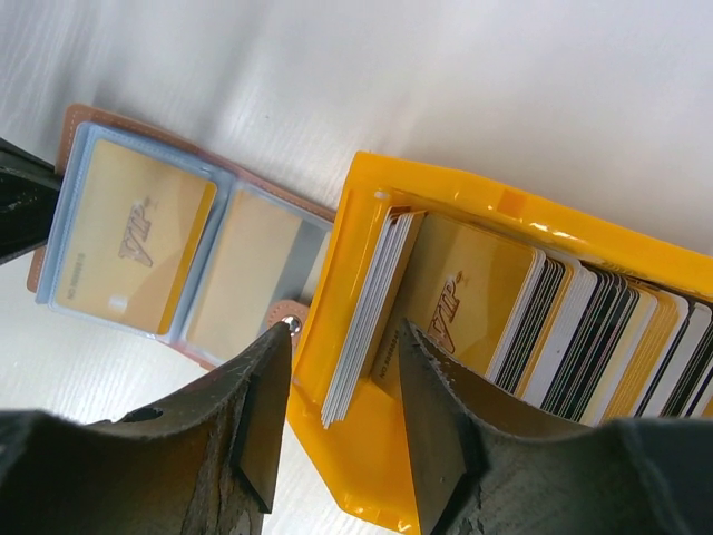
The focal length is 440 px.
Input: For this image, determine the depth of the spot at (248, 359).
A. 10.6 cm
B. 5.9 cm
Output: A
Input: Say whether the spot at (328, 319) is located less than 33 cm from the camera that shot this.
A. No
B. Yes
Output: B
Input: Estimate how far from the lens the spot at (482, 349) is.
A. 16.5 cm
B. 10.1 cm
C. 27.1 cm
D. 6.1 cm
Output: A
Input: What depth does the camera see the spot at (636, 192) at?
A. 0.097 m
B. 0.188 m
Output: B
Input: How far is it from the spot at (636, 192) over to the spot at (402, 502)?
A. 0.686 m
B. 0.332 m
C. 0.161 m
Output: C
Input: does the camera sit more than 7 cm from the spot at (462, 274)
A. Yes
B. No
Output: A
